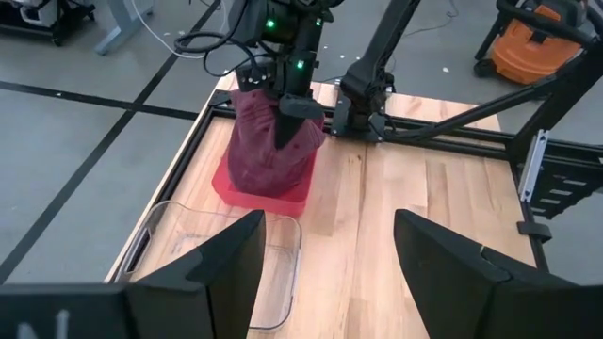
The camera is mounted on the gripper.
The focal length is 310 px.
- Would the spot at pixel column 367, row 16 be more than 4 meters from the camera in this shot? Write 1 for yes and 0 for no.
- 0
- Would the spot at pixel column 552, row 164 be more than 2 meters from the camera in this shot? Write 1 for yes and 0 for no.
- 0
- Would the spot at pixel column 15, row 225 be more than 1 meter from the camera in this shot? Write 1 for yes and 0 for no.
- 1
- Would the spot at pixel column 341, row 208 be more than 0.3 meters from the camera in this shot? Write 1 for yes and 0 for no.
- 1
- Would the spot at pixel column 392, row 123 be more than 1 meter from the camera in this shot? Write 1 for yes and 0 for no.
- 0
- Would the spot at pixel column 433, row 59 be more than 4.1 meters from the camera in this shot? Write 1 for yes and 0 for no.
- 0
